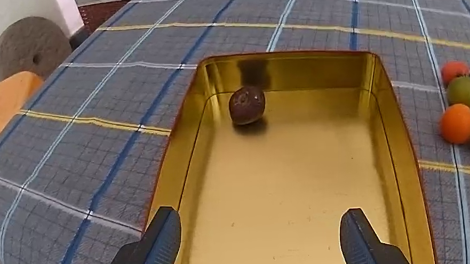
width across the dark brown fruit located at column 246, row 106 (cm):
3.4
